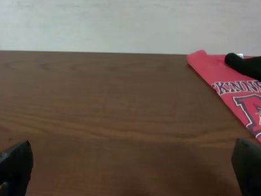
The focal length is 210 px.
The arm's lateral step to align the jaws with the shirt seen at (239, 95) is 21.4 cm right.
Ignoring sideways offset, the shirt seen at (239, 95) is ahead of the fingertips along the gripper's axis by 28.4 cm.
